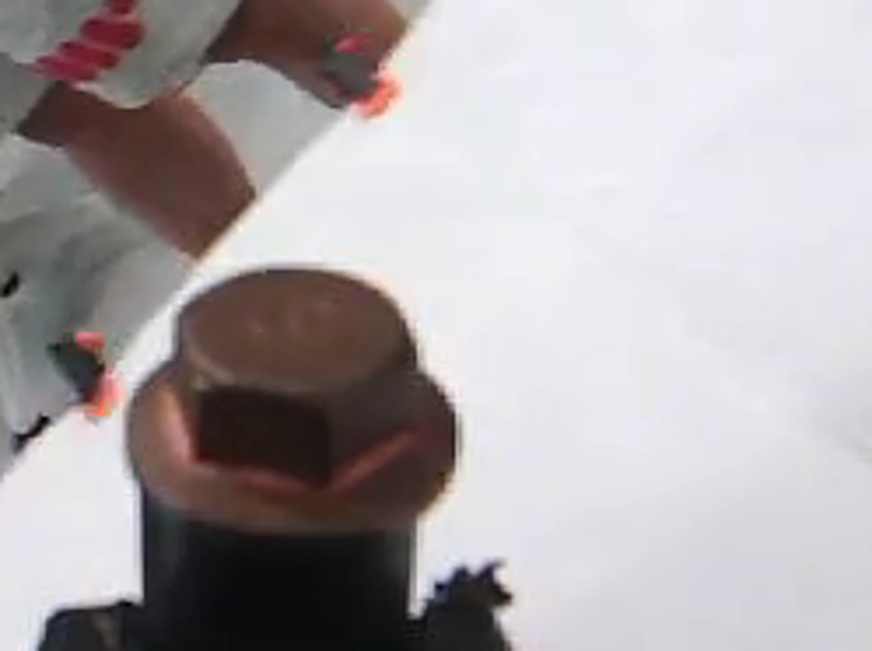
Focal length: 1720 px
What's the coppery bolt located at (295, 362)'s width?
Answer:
1.4 cm.
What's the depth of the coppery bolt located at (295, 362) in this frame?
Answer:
9.7 cm.
